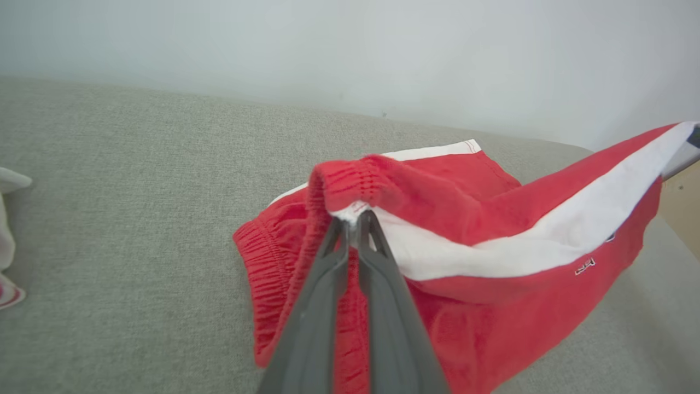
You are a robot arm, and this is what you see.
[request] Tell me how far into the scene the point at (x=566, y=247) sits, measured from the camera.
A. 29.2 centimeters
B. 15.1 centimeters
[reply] B
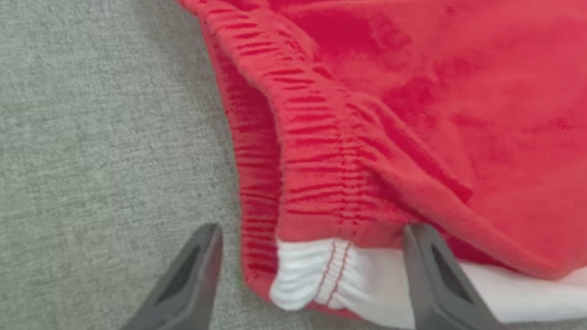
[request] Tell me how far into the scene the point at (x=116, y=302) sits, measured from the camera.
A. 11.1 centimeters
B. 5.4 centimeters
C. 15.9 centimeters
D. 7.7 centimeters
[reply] A
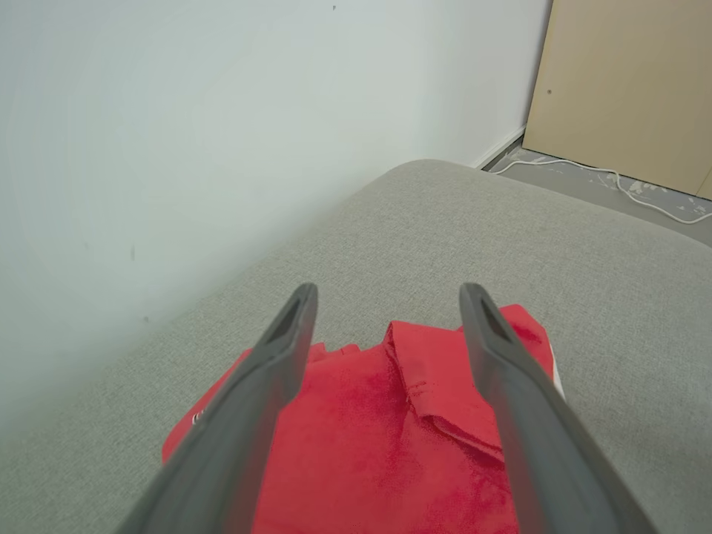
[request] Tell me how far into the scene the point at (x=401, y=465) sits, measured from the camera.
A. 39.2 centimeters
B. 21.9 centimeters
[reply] B
